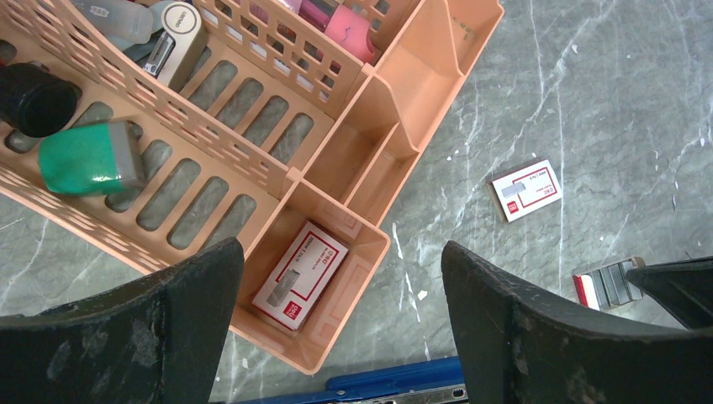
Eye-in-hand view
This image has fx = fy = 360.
How far apart are the spot at [128, 320] and the spot at [245, 364] in real space, point to point (inches)? Approximately 8.0 inches.
What's the z-distance of the spot at [604, 299] from the camera (inches)? Approximately 13.3 inches.
depth of the spot at [376, 18]
Give it in inches. Approximately 11.4 inches.
Compute the depth of the spot at [245, 364] in camera coordinates. Give it in inches. Approximately 10.0 inches.
